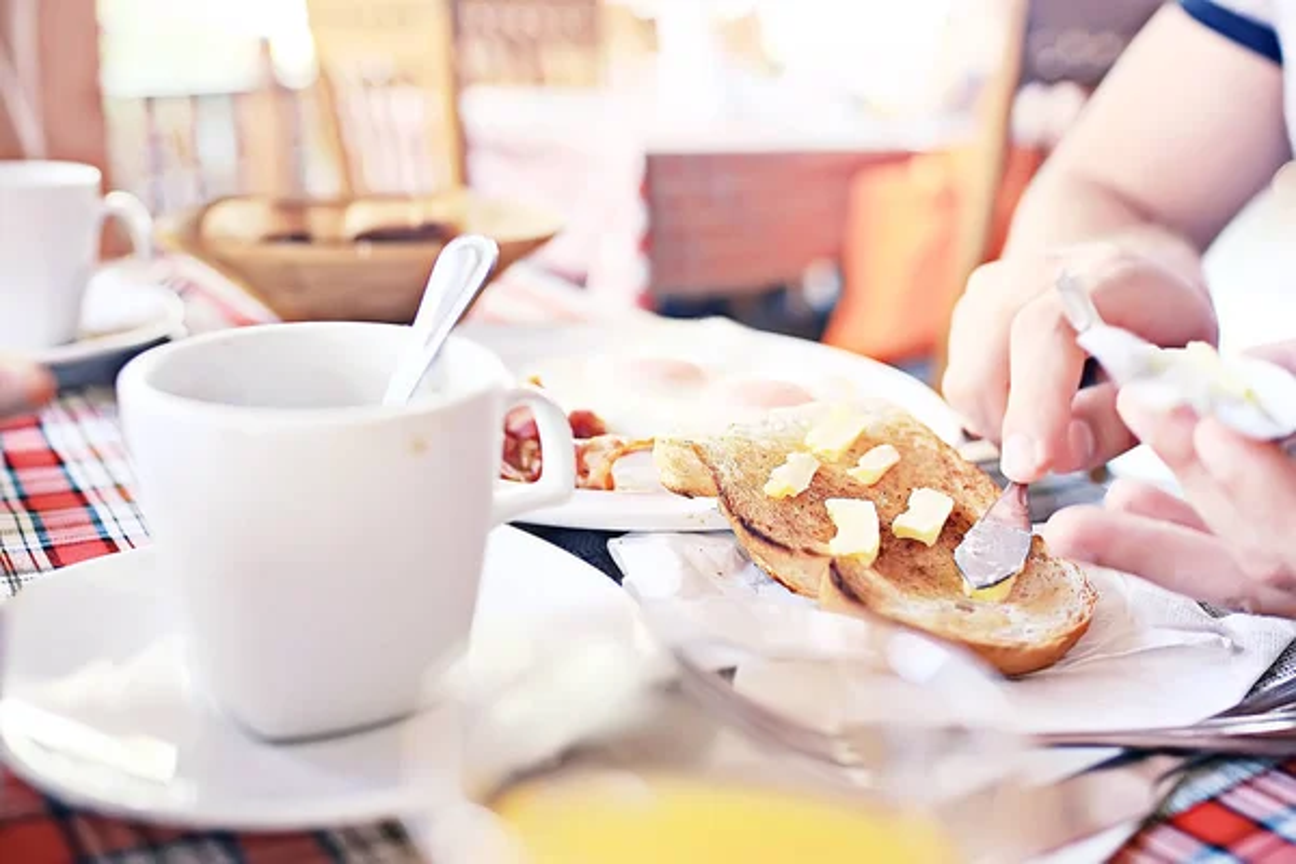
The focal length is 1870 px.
The white mug at (325,513) is how far from the fried egg at (664,392)?
1) 61 cm
2) 290 cm
3) 133 cm
4) 28 cm
4
Guess how far the white mug at (325,513) is from the lens.
1) 22 cm
2) 45 cm
2
Given point (1258,113) and the butter knife at (1014,502), return the one closer to the camera.
1) the butter knife at (1014,502)
2) point (1258,113)
1
what is distance of point (1074,534) to the camera
1) 80 cm
2) 53 cm
3) 35 cm
2
Find how much deeper the fried egg at (664,392) is than the toast slice at (897,562) in this image.
1) 12 cm
2) 17 cm
3) 25 cm
2
Need the farther of point (70,206) and point (1104,158) from the camera.
1) point (1104,158)
2) point (70,206)
1
What is the distance between the toast slice at (897,562) and the butter knife at (1014,502), measured point to point?
1) 22 cm
2) 5 cm
3) 14 cm
4) 8 cm
2
